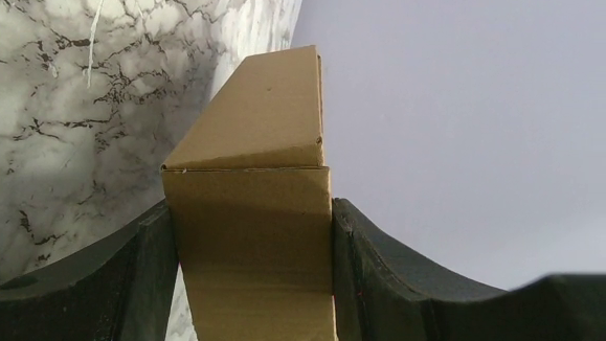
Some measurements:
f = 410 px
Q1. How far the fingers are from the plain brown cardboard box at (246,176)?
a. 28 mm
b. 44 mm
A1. a. 28 mm

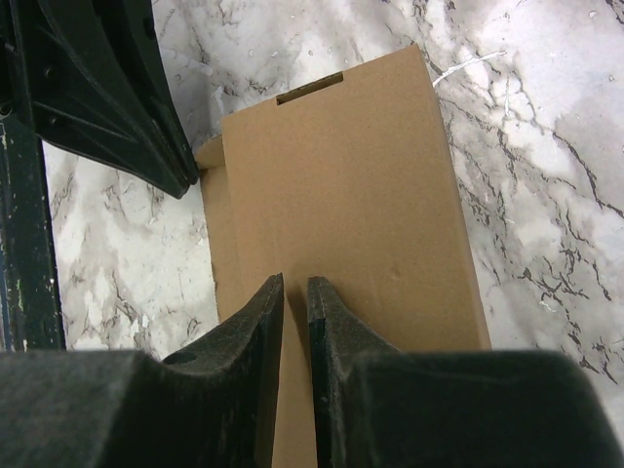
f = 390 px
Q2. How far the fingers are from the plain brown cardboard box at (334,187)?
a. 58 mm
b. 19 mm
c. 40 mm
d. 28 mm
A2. c. 40 mm

